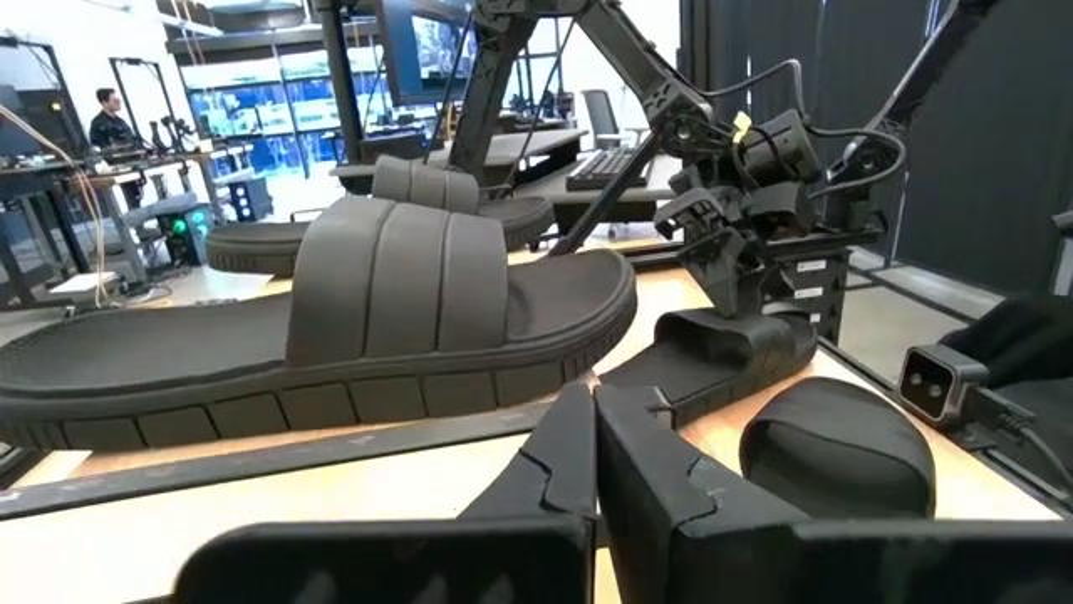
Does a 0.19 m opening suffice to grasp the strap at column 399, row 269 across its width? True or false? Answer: True
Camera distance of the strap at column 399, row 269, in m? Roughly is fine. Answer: 0.21 m
